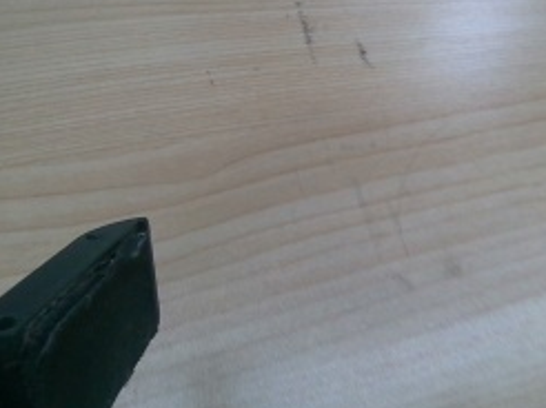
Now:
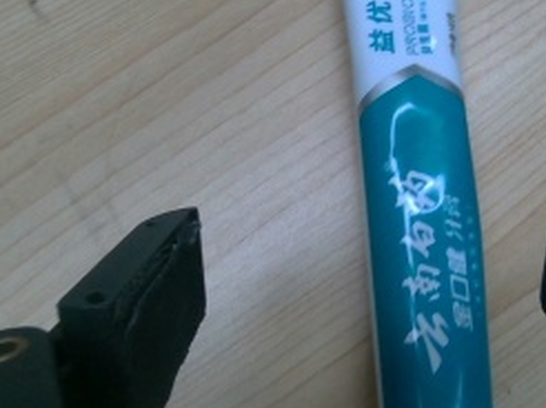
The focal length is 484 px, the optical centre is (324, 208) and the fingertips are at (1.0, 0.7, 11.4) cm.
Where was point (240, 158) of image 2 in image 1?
[533, 221]
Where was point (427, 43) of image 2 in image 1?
out of view
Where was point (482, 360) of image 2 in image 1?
out of view
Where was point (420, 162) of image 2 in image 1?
out of view
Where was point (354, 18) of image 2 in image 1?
out of view
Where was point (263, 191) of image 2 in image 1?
out of view
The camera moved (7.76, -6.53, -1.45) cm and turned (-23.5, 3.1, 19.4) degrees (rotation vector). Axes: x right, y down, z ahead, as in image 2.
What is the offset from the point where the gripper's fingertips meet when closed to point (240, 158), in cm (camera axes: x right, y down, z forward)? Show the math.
Same point in image 1: (533, 221)
Lens distortion: small
Without the rotation = (533, 221) rotated by (23.5, -3.1, -19.4) degrees = (480, -56)
Disparity in x = 480 − 240 = 240 px
Pixels from centre = 480 − 324 = 156 px
Depth = (focal length × move right − pixels from centre × move ahead) / disparity = (484 × 7.76 − 156 × (-1.45)) / 240 = (3755.84 − (-226.2)) / 240 = 3982.04 / 240 = 16.6 cm
Right of the camera = (x − centre x) × depth / focal length = (240 − 324) × 16.6 / 484 = -2.9 cm
Down from the camera = (y − centre y) × depth / focal length = (158 − 208) × 16.6 / 484 = -1.7 cm
From the fingertips = (right, down, depth) − fingertips = (-2.9, -1.7, 16.6) − (1.0, 0.7, 11.4) = (-3.9, -2.4, 5.2) cm
Would closing now pinch that exact spot? no
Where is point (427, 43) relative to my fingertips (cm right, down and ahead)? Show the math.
Same point in image 1: out of view, so can't triangulate
Depth by eye ≈ 15.3 cm
Right of the camera = (x − centre x) × depth / focal length = (427 − 324) × 15.3 / 484 = 3.3 cm
Down from the camera = (y − centre y) × depth / focal length = (43 − 208) × 15.3 / 484 = -5.2 cm
From the fingertips = (right, down, depth) − fingertips = (3.3, -5.2, 15.3) − (1.0, 0.7, 11.4) = (2.3, -5.9, 3.9) cm
Would closing now pinch that exact spot? no
